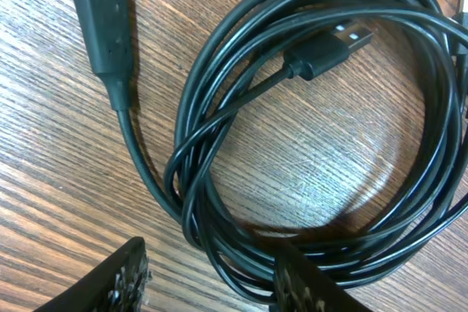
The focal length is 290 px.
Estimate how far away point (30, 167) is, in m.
0.102
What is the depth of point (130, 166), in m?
0.108
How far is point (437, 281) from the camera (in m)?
0.158
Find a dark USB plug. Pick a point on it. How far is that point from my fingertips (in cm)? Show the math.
Where the fingertips would meet: at (211, 254), depth ≈ 9.5 cm
Dark USB plug: at (321, 51), depth ≈ 9.3 cm
Ahead = object depth - fingertip depth = 9.3 - 9.5 = -0.2 cm
Right of the fingertips ≈ 3.6 cm
Down from the fingertips ≈ -6.7 cm
Total distance = √(ahead² + right² + down²) = √((-0.2)² + 3.6² + (-6.7)²) = 7.6 cm
